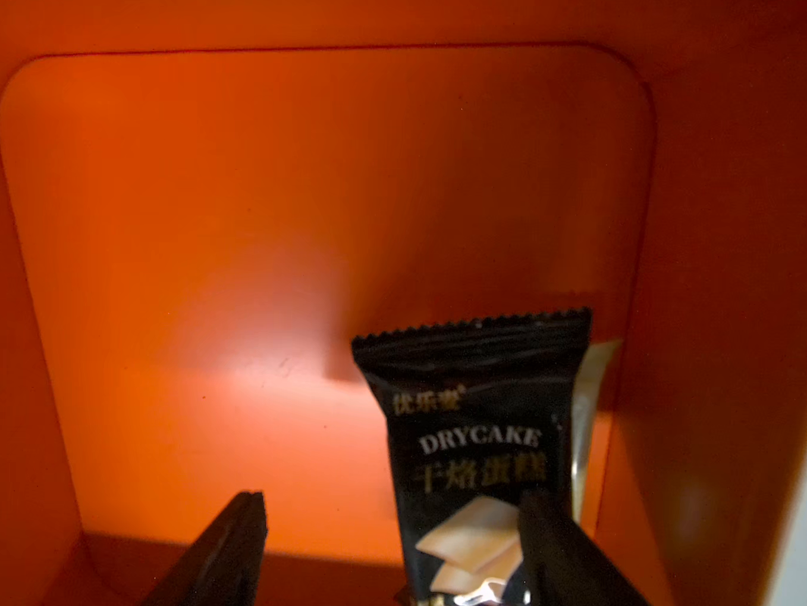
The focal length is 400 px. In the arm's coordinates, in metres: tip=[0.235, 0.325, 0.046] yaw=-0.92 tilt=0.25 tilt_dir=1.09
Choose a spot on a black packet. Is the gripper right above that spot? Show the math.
Black packet: at (472, 384)
Where the gripper would land: (399, 442)
Error right in the image: about 0.021 m
Error up in the image: about 0.018 m
Image right, in the arm's axes = (cos(yaw), sin(yaw)) = (cos(-0.92), sin(-0.92)) = (0.606, -0.796)
Image up, in the arm's axes = (-sin(yaw), cos(yaw)) = (0.796, 0.606)
Move = error right * image right + error up * image up = 0.021 * (0.606, -0.796) + 0.018 * (0.796, 0.606) = (0.027, -0.006) m
Target = tip + move = (0.235, 0.325) + (0.027, -0.006) = (0.262, 0.319) m
Length of the move = sqrt(0.027^2 + (-0.006)^2) = 0.028 m
Lined up (within 0.02 m)? 0.028 >= 0.02, so no
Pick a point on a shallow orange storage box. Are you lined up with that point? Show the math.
Shallow orange storage box: at (179, 156)
Where the gripper would land: (399, 442)
Error right in the image: about -0.064 m
Error up in the image: about 0.078 m
Image right, in the arm's axes = (cos(yaw), sin(yaw)) = (cos(-0.92), sin(-0.92)) = (0.606, -0.796)
Image up, in the arm's axes = (-sin(yaw), cos(yaw)) = (0.796, 0.606)
Move = error right * image right + error up * image up = -0.064 * (0.606, -0.796) + 0.078 * (0.796, 0.606) = (0.023, 0.098) m
Target = tip + move = (0.235, 0.325) + (0.023, 0.098) = (0.258, 0.423) m
Length of the move = sqrt(0.023^2 + 0.098^2) = 0.101 m
Lined up (within 0.02 m)? 0.101 >= 0.02, so no
